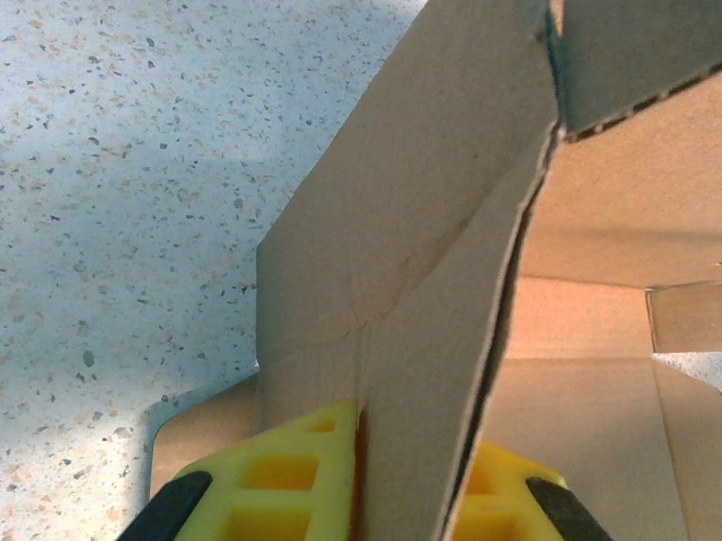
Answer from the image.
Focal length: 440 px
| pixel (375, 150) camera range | 10.6 cm. |
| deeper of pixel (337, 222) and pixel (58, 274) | Pixel (58, 274). |
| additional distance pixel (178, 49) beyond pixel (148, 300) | 3.6 cm. |
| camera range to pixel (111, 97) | 18.2 cm. |
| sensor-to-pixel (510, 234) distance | 5.7 cm. |
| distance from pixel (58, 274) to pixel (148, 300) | 3.1 cm. |
